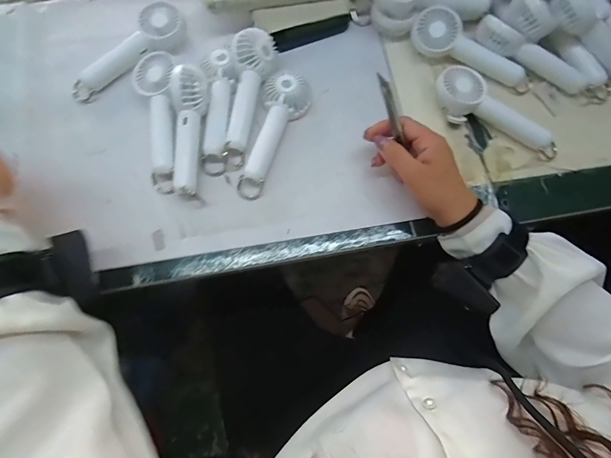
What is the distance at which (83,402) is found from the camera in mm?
277

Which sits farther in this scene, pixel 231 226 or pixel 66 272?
pixel 231 226

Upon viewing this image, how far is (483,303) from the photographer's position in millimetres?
375

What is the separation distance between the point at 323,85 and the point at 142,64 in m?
0.219

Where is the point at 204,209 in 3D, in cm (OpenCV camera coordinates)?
(-11.6, -2.2, 40.9)

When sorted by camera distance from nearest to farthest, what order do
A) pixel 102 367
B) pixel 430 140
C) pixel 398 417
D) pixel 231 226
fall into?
pixel 398 417, pixel 102 367, pixel 430 140, pixel 231 226

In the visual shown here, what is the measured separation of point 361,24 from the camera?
482mm

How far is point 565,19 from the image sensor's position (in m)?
0.425

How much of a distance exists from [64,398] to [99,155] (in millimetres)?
271

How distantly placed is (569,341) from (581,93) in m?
0.312

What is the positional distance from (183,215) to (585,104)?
52.1cm

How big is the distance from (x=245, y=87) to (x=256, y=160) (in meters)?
0.091

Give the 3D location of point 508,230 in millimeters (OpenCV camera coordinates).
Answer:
(201, 1, 352)

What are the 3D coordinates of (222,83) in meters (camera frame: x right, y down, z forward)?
(-0.100, -0.176, 0.428)

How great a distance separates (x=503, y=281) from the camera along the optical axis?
0.366 m

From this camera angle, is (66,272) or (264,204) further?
(264,204)

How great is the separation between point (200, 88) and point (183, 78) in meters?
0.020

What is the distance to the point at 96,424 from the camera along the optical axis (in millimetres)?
273

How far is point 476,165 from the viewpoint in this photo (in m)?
0.428

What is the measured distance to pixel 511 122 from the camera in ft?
1.383

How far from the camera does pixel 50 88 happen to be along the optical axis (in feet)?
1.459

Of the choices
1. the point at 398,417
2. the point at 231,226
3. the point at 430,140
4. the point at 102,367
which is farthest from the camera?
the point at 231,226

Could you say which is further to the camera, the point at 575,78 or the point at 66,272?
the point at 575,78
